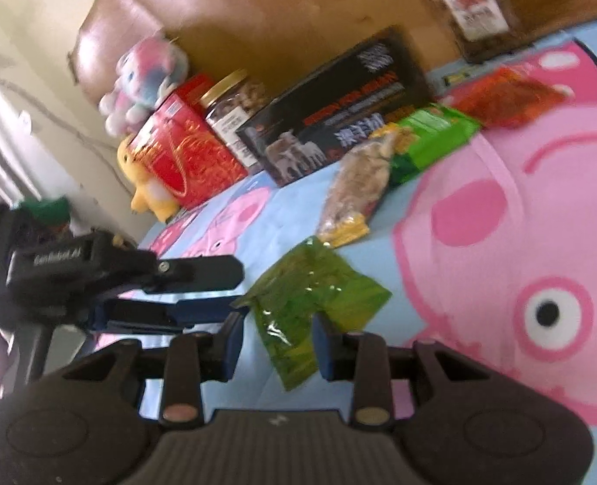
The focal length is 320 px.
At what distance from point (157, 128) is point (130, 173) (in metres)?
0.181

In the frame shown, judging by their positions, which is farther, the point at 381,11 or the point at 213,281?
the point at 381,11

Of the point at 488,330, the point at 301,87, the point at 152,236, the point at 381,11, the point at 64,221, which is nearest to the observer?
the point at 488,330

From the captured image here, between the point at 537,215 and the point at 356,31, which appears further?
the point at 356,31

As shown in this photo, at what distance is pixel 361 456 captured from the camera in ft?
0.147

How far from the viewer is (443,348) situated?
0.082 meters

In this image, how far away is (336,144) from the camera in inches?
11.71

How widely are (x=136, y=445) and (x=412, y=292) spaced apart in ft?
0.412

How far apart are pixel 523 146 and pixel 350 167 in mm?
113

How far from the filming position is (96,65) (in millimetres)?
589

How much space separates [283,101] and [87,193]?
0.758m

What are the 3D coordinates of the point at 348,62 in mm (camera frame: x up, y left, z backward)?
(150, -44, -238)

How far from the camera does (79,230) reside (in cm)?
94.0

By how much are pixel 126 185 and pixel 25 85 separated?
486 mm

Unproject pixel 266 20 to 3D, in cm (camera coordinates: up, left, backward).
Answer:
(36.5, 4.6, -44.0)

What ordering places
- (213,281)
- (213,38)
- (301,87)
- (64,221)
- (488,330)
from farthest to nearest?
(64,221) > (213,38) > (301,87) > (213,281) > (488,330)

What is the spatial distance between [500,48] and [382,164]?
239mm

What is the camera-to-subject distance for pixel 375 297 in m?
0.152

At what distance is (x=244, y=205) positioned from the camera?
15.68 inches

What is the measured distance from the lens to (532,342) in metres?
0.086

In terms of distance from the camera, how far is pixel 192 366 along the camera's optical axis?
0.238 ft

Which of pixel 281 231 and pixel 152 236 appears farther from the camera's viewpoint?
pixel 152 236

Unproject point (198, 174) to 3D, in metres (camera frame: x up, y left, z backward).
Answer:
(0.124, 0.180, -0.561)
